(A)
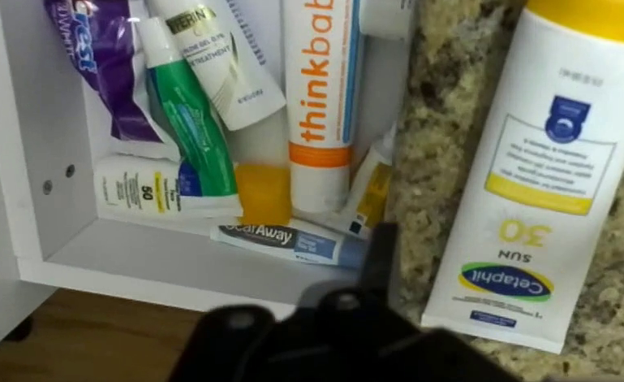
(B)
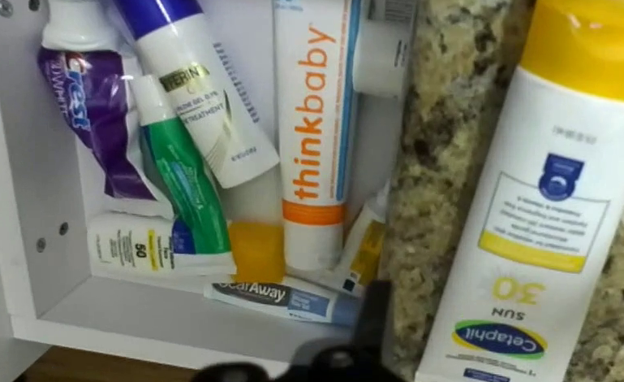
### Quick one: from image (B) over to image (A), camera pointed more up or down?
down

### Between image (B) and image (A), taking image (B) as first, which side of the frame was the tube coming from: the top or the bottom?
the bottom

